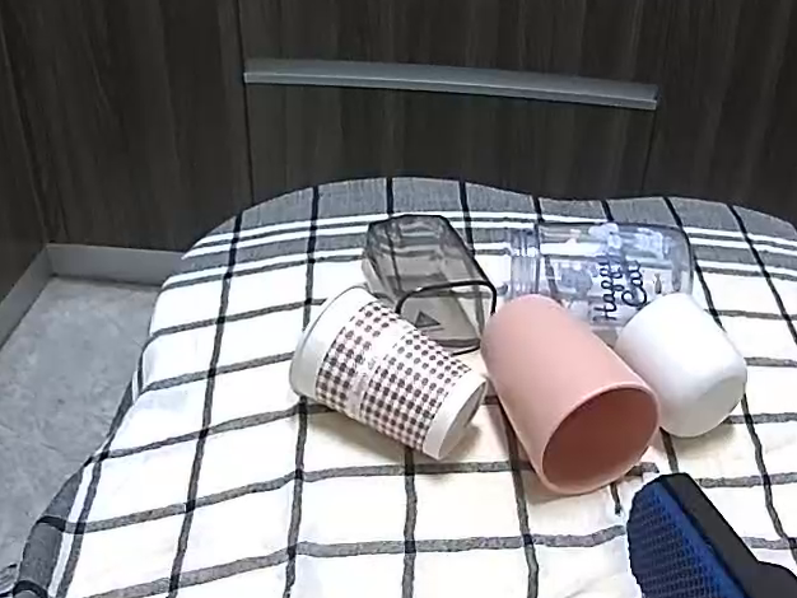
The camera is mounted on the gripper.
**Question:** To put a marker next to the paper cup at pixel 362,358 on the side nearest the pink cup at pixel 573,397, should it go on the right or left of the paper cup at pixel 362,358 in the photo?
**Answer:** right

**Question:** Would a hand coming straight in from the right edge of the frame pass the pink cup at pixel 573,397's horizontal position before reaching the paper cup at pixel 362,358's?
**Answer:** yes

